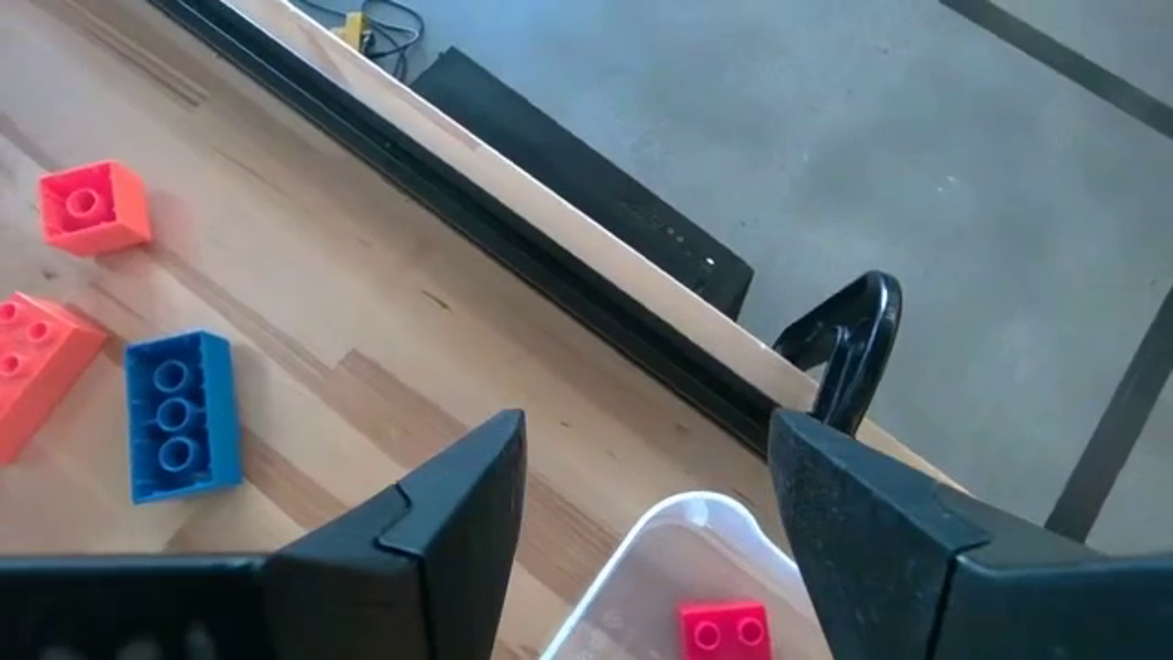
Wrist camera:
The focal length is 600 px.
- To centre the orange block located at (96, 220) by trimming the frame, which side should I trim, right or left?
= right
- If the photo is trimmed a little at a time from the top, which of the orange block located at (96, 220) or the red block located at (723, 626) gets cut off first?
= the orange block
- If the image were displayed upside down on a monitor, which of the blue block located at (180, 396) or the orange block located at (96, 220) would a viewer see further up the screen?
= the blue block
- If you swept your gaze across the photo from one side edge to the other, which edge, left or right, should you start from to reach the blue block located at (180, 396) as late as possible?
= right
- Swinging the camera to the left, is the blue block located at (180, 396) lost from view later or earlier than the middle of the current shot?
= later
- Does hugging the right side of the frame give less or more clearance from the orange block located at (96, 220) than hugging the left side?
= more
